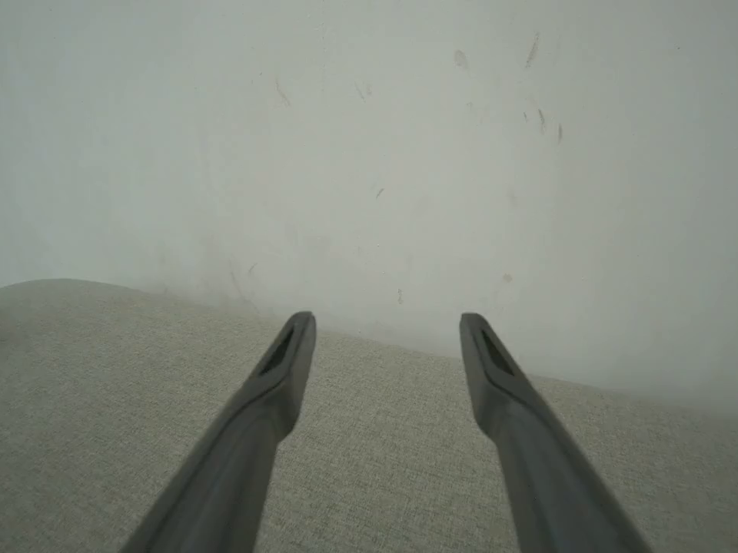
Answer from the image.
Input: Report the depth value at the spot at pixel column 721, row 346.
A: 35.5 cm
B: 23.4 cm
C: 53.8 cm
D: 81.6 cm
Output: A: 35.5 cm
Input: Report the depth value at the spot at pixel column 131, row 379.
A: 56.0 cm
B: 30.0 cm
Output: B: 30.0 cm
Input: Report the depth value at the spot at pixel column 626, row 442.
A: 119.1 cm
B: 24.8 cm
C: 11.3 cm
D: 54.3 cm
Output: B: 24.8 cm
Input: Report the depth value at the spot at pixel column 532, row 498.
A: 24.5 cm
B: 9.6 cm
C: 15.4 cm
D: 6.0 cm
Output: D: 6.0 cm
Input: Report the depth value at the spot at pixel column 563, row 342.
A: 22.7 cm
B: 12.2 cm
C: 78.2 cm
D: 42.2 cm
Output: D: 42.2 cm
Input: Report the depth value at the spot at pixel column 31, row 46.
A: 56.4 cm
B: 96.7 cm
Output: A: 56.4 cm
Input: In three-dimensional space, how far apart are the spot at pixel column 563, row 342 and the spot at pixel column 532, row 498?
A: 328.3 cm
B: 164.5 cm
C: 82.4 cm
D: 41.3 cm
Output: D: 41.3 cm
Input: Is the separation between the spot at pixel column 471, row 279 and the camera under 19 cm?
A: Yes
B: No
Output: B: No
